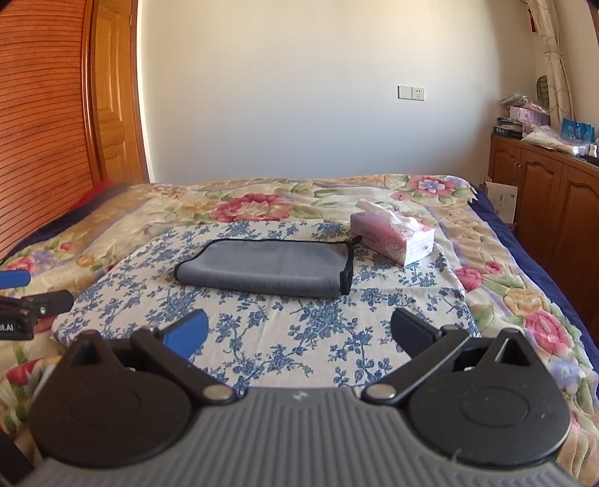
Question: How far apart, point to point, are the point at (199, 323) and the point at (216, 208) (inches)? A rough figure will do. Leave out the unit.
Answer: 33

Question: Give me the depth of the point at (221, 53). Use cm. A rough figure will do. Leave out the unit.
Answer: 149

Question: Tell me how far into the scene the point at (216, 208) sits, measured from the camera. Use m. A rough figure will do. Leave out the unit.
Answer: 0.90

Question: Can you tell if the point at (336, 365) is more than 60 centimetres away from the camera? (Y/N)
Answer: N.

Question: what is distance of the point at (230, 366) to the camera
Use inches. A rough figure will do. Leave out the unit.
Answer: 12

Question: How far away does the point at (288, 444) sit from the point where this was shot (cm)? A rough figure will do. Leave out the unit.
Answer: 4

